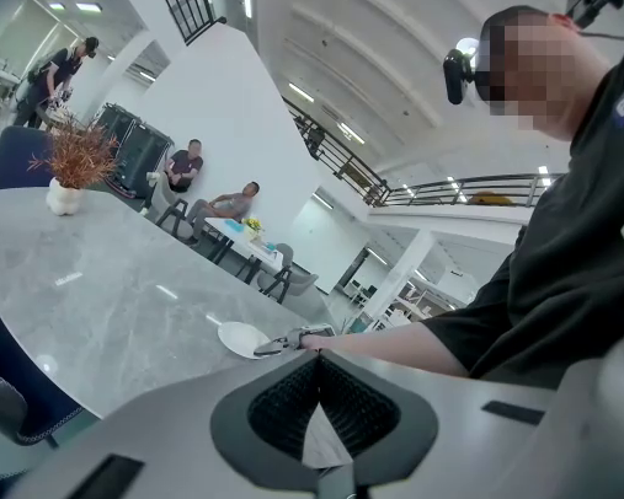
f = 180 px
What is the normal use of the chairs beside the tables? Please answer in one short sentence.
They are normally used for sitting.
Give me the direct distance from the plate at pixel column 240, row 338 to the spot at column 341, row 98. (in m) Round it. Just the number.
8.2
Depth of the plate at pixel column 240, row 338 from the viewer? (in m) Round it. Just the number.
0.5
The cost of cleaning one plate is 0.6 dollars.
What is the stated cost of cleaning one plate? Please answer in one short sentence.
The stated cost of cleaning one plate is 0.6 dollars.
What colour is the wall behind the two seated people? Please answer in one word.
White
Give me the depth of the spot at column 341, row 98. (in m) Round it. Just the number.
5.9
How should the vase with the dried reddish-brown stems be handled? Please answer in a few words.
Gently, keeping it upright.
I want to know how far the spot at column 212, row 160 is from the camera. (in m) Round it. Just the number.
2.8
